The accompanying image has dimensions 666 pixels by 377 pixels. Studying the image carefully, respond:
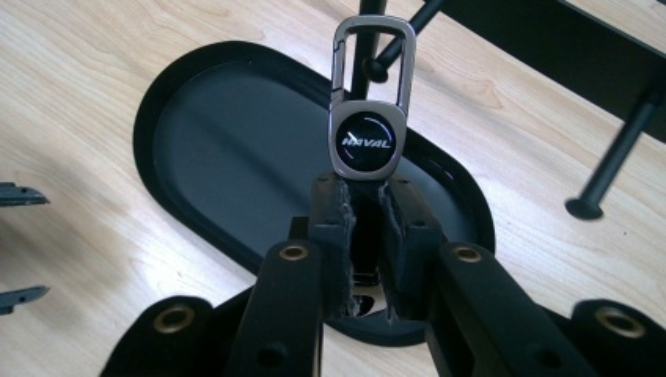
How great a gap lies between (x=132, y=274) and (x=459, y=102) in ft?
1.011

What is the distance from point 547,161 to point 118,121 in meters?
0.370

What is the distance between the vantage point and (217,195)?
282 mm

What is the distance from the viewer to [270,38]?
0.309m

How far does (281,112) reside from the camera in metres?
0.294

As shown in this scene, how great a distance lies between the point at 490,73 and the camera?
303 millimetres

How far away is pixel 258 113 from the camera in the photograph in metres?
0.294

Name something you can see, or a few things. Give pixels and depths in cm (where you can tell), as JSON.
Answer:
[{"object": "grey metal keychain", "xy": [371, 118]}, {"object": "black rack", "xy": [393, 49]}, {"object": "tray", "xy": [171, 101], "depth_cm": 29.3}]

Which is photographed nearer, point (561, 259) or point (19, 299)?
point (19, 299)

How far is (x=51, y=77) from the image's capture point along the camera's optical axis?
0.301 metres

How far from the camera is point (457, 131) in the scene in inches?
11.57

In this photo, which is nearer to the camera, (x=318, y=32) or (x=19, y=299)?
(x=19, y=299)

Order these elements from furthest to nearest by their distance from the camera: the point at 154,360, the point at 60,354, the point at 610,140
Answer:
1. the point at 610,140
2. the point at 60,354
3. the point at 154,360

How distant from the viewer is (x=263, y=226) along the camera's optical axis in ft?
0.912

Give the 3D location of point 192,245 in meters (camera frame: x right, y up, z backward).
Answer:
(-0.113, -0.047, -0.276)

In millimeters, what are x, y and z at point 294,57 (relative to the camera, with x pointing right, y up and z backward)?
(-34, 117, -306)

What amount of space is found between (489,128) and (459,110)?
0.097 ft

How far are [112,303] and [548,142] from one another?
1.262 feet
